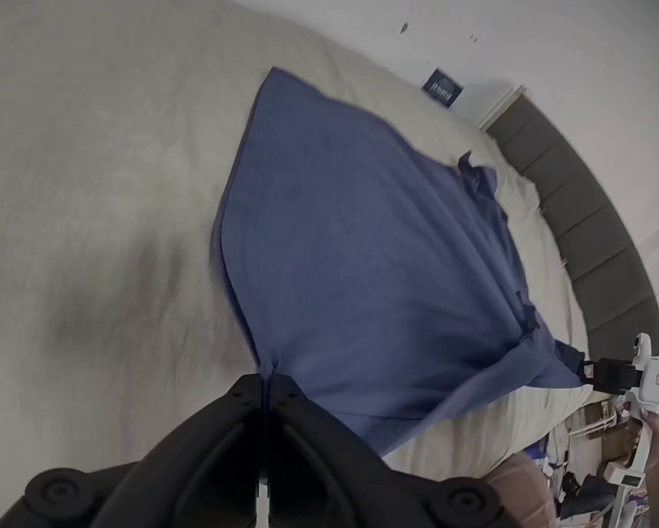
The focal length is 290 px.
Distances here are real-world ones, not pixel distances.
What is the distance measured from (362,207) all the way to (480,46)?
46.11 inches

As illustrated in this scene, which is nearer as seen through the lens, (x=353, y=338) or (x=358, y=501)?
(x=358, y=501)

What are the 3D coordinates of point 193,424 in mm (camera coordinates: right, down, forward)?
(-36, 46, 67)

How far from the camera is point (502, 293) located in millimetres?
423

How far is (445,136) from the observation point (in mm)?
714

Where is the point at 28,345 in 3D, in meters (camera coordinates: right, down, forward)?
(-0.178, 0.054, 0.104)

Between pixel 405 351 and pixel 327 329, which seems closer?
pixel 327 329

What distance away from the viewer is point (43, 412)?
96 millimetres

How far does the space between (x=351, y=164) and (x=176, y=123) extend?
0.210 m

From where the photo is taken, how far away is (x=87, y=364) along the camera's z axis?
125mm

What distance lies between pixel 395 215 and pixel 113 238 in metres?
0.300

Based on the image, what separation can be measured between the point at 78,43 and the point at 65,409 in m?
0.461

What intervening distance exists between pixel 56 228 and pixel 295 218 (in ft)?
0.665

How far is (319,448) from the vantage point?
0.066m

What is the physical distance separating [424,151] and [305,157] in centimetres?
32.9

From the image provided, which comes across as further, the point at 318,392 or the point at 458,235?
the point at 458,235

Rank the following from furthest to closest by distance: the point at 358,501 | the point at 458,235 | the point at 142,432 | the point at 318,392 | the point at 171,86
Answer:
the point at 458,235 > the point at 171,86 > the point at 318,392 > the point at 142,432 > the point at 358,501

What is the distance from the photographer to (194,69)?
30.2cm

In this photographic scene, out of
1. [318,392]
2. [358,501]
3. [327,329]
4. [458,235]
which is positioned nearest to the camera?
[358,501]

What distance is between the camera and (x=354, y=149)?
37.0cm

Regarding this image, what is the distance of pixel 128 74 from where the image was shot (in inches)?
9.30

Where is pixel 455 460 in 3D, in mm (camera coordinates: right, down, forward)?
(151, 213, 259)

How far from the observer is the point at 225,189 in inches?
9.33
